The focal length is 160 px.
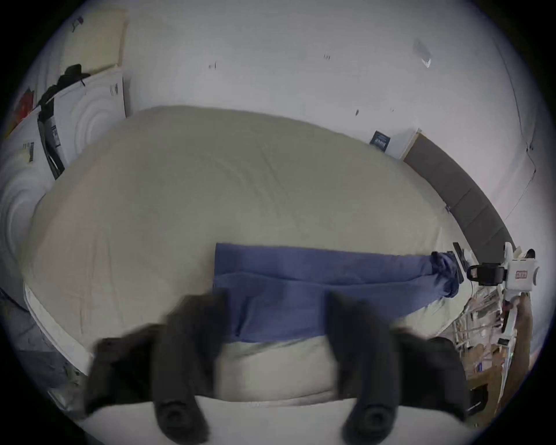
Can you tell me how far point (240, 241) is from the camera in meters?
0.256

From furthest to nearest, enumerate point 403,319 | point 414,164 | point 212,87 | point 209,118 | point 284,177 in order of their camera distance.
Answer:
point 414,164 → point 212,87 → point 209,118 → point 284,177 → point 403,319

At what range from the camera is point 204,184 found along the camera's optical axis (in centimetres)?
31.6

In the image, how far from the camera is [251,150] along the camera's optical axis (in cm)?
45.2

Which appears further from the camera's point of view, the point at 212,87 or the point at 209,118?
the point at 212,87

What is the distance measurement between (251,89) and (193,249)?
999 millimetres

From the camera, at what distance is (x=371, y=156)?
0.775 meters

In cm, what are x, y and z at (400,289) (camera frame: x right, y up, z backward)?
(22.2, -12.1, -23.1)

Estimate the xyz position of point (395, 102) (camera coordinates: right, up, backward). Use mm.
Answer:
(866, 894, -788)

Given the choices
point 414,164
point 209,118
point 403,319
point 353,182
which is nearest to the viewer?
point 403,319

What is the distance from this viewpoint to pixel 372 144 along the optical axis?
1.075 m

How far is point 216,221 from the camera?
26.7 cm

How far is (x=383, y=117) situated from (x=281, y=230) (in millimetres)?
1280

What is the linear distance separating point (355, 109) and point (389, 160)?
0.422 m

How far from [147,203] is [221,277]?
215mm

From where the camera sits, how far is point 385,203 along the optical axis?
464mm

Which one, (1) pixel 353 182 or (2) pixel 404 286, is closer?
(2) pixel 404 286

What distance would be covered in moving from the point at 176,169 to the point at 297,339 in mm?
411

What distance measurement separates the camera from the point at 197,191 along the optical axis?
29.8 cm

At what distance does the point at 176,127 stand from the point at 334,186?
0.609m

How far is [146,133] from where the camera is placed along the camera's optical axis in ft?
1.371

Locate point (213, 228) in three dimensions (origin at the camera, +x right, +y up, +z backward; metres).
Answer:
(-0.107, -0.008, -0.258)

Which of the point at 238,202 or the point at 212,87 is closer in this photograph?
the point at 238,202
